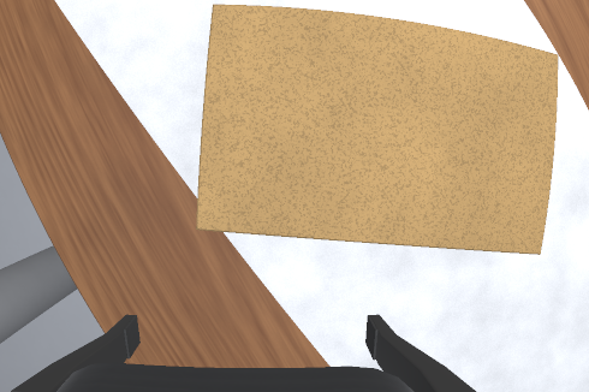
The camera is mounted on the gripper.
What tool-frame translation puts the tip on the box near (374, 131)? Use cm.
5.6 cm right, 7.9 cm up, 4.0 cm forward
